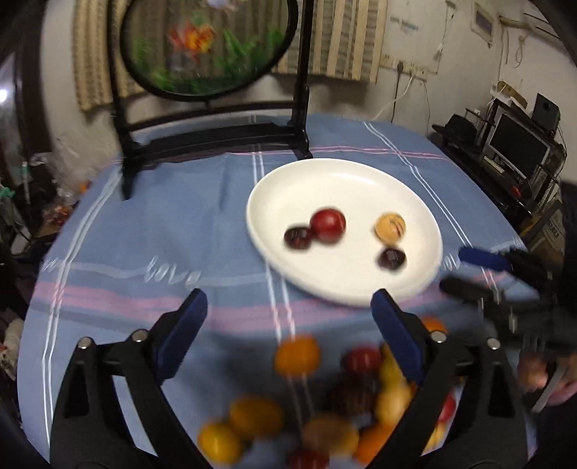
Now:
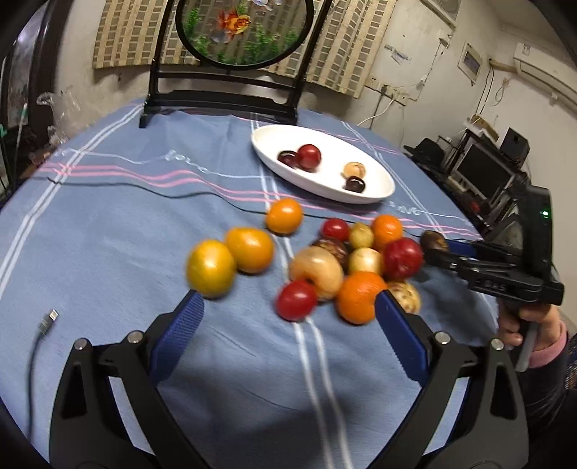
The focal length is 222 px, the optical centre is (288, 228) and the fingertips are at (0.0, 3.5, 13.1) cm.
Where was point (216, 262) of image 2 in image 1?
[221, 450]
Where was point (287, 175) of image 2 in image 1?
[300, 282]
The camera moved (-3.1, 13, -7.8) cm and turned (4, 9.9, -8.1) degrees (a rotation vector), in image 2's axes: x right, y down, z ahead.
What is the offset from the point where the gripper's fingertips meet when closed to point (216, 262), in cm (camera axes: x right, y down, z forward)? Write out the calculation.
Match in image 1: (221, 450)
Lens distortion: too large to triangulate
Depth by eye: about 14.4 cm
Right of the camera: about -4.9 cm
Down from the camera: about 2.3 cm
From the fingertips = (right, down, depth) - fingertips = (-4.9, 2.3, 14.4) - (0.0, 3.5, 13.1) = (-4.9, -1.2, 1.3) cm
Between the fingers? no
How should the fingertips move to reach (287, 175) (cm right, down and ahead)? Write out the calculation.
Match in image 1: (300, 282)
Lens distortion: small
Corrected for the turn = (300, 282) rotated by (-4, -9.9, 8.1) degrees = (252, 298)
Shift in y = 298 - 175 = 123 px
Pixels from centre = 298 - 228 = 70 px
Depth = (focal length * move down - pixels from centre * move ahead) / shift = (222 * 13 - 70 * (-7.8)) / 123 = (2886 - (-546)) / 123 = 3432 / 123 = 27.9 cm
Right of the camera = (x - centre x) * depth / focal length = (287 - 288) * 27.9 / 222 = -0.1 cm
Down from the camera = (y - centre y) * depth / focal length = (175 - 228) * 27.9 / 222 = -6.7 cm
From the fingertips = (right, down, depth) - fingertips = (-0.1, -6.7, 27.9) - (0.0, 3.5, 13.1) = (-0.1, -10.2, 14.8) cm
Between the fingers? no
